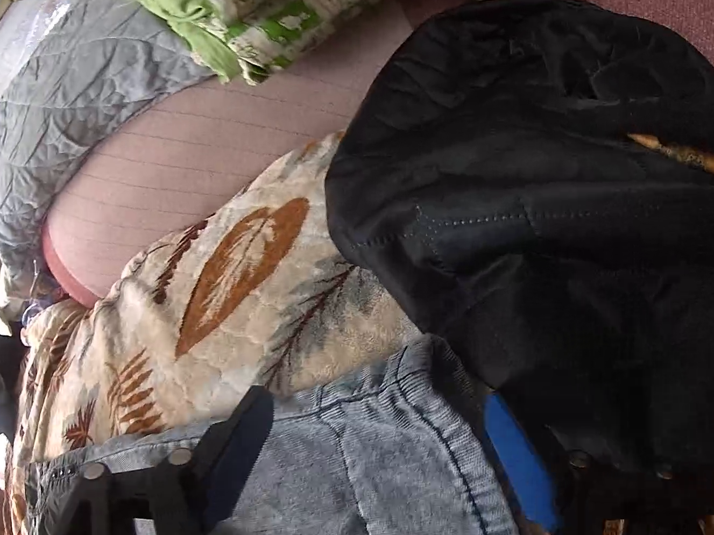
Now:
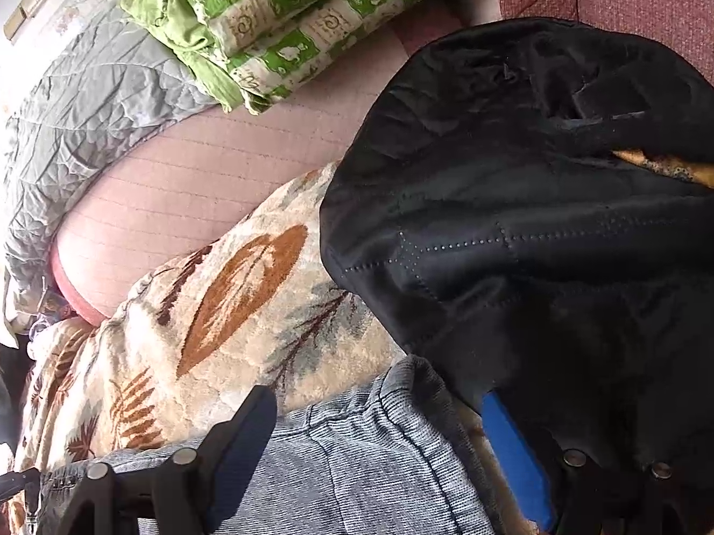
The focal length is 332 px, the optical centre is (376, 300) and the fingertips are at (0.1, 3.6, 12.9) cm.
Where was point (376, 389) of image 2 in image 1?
[392, 370]
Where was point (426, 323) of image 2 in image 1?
[443, 300]
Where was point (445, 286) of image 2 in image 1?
[463, 262]
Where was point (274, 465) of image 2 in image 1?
[282, 448]
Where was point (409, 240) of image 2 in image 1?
[426, 213]
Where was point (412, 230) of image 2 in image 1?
[430, 203]
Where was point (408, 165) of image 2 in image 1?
[416, 138]
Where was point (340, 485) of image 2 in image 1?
[354, 468]
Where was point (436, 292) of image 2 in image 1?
[453, 268]
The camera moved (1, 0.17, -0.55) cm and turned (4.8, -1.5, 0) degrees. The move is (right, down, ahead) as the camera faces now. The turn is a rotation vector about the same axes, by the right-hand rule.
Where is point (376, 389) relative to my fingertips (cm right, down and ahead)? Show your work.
Match in image 1: (392, 370)
Lens distortion: small
Without the rotation = (392, 370) rotated by (-4.8, 1.5, 0) degrees = (401, 400)
Shift in x = 401 - 376 = 25 px
Pixels from centre = 401 - 376 = 25 px
Depth = (focal length * move right - pixels from centre * move ahead) / shift = (332 * 1 - 25 * (-0.55)) / 25 = (332 - (-13.75)) / 25 = 345.75 / 25 = 13.8 cm
Right of the camera = (x - centre x) * depth / focal length = (376 - 376) * 13.8 / 332 = 0.0 cm
Down from the camera = (y - centre y) * depth / focal length = (389 - 300) * 13.8 / 332 = 3.7 cm
Offset = (right, down, depth) - fingertips = (0.0, 3.7, 13.8) - (0.1, 3.6, 12.9) = (-0.1, 0.1, 0.9) cm
Would the fingertips close on that exact spot? maybe
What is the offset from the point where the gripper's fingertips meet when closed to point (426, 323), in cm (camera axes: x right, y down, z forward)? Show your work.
Match in image 1: (443, 300)
Lens distortion: small
Without the rotation = (443, 300) rotated by (-4.8, 1.5, 0) degrees = (452, 328)
Shift in x = 452 - 426 = 26 px
Pixels from centre = 452 - 376 = 76 px
Depth = (focal length * move right - pixels from centre * move ahead) / shift = (332 * 1 - 76 * (-0.55)) / 26 = (332 - (-41.8)) / 26 = 373.8 / 26 = 14.4 cm
Right of the camera = (x - centre x) * depth / focal length = (426 - 376) * 14.4 / 332 = 2.2 cm
Down from the camera = (y - centre y) * depth / focal length = (323 - 300) * 14.4 / 332 = 1.0 cm
Offset = (right, down, depth) - fingertips = (2.2, 1.0, 14.4) - (0.1, 3.6, 12.9) = (2.1, -2.6, 1.5) cm
Would the fingertips close on that exact spot? no
